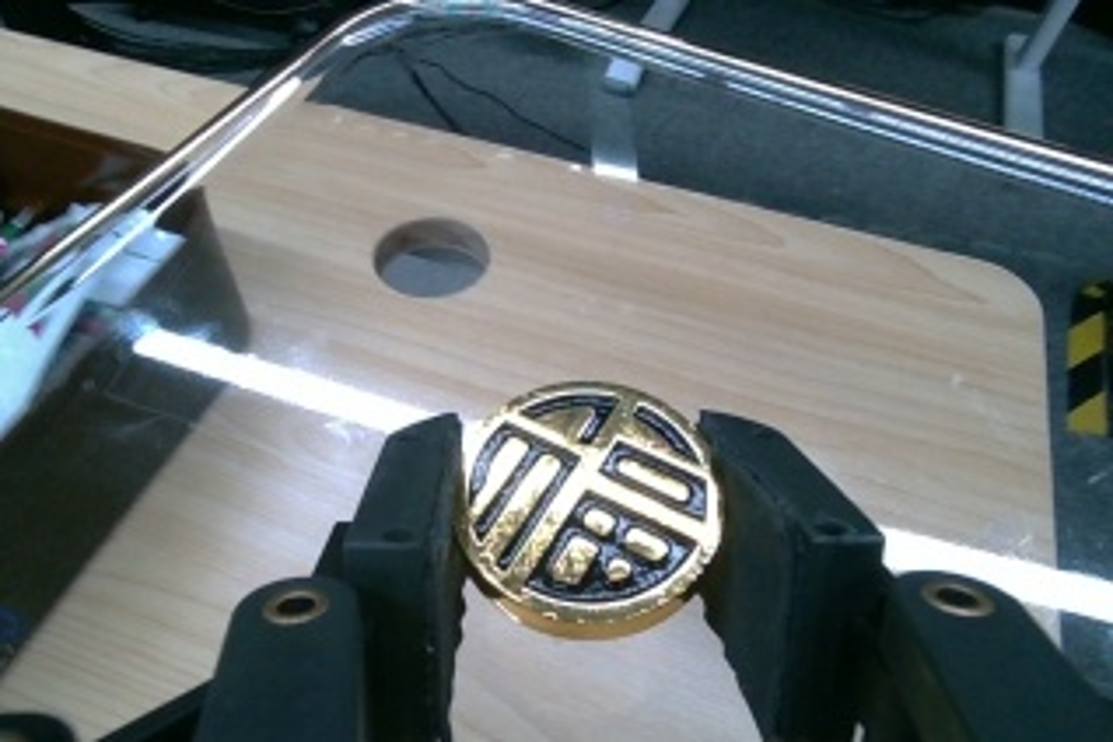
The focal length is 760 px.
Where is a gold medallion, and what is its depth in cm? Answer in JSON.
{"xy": [589, 530], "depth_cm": 8.7}
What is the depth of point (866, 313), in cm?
31.5
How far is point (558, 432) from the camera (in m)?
0.09
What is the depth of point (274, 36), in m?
1.57
